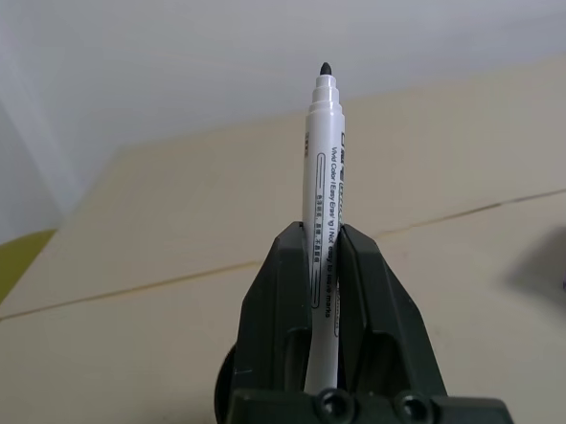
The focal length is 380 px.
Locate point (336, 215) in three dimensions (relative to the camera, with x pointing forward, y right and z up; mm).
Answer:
(121, 17, -1)

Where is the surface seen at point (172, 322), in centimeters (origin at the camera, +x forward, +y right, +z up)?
(34.9, -10.3, -10.3)

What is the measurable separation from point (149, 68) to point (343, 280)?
80.6cm

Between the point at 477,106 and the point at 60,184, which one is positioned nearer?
the point at 477,106

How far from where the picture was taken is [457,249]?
34.9 centimetres

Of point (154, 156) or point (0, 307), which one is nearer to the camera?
point (0, 307)

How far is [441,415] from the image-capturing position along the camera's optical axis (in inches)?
2.22

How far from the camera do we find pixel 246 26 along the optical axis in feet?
2.467

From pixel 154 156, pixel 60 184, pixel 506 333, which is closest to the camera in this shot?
pixel 506 333

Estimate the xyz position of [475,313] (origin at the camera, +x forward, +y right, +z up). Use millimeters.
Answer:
(288, 149, -79)

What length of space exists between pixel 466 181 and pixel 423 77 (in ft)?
1.475

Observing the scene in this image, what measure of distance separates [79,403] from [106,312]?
0.102 metres

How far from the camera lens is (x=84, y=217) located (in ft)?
1.880

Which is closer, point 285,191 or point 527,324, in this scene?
point 527,324

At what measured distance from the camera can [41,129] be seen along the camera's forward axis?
86.6 centimetres

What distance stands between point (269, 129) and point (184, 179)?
20.0cm

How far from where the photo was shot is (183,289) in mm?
385

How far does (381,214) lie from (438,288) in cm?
12.2

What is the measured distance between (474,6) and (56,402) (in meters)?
0.924

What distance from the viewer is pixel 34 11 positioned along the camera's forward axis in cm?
74.7

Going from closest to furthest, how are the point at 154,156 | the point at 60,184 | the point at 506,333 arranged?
the point at 506,333 → the point at 154,156 → the point at 60,184

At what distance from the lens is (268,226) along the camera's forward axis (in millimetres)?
448

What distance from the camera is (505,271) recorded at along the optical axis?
0.316 metres
